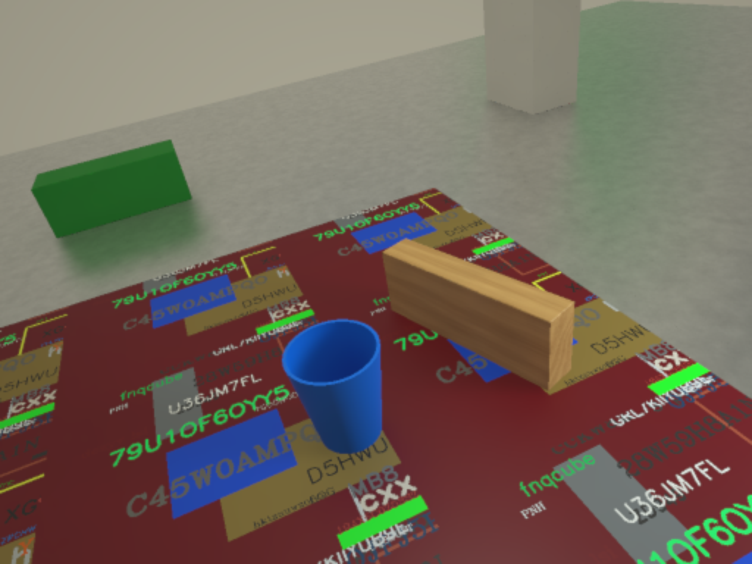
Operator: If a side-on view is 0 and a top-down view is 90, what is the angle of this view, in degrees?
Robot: 33
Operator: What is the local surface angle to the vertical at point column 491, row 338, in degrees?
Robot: 0
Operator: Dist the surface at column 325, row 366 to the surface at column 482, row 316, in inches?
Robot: 6.4
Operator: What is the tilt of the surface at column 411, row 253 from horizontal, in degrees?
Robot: 0
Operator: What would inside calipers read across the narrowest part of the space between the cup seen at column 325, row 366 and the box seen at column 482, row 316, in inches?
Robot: 4.4
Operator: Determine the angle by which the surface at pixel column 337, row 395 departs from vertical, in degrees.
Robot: 8
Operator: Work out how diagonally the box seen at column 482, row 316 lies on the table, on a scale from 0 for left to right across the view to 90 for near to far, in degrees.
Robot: 48
